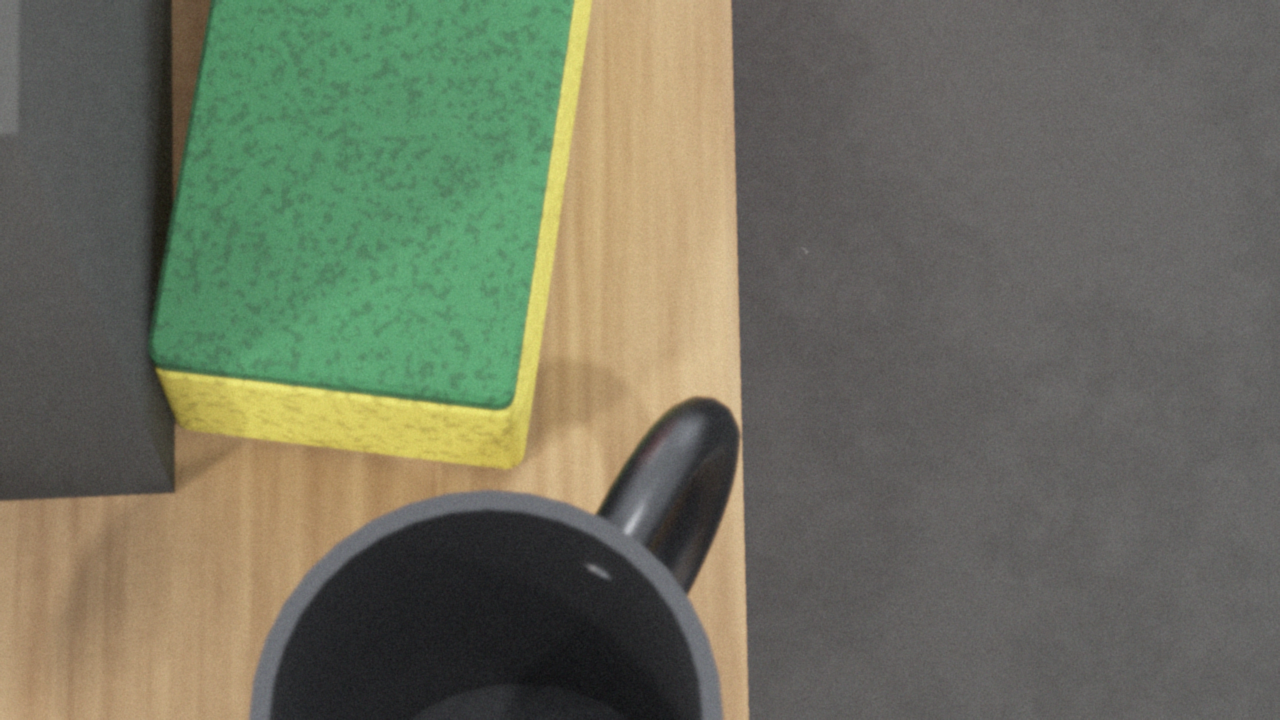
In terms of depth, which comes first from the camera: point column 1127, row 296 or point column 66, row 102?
point column 66, row 102
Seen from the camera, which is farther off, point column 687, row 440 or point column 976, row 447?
point column 976, row 447
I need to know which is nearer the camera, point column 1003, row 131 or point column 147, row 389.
point column 147, row 389
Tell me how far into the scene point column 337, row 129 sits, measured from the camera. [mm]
about 679 mm
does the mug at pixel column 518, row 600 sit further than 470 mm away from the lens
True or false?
true
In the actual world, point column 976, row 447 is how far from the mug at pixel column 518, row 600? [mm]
about 907 mm
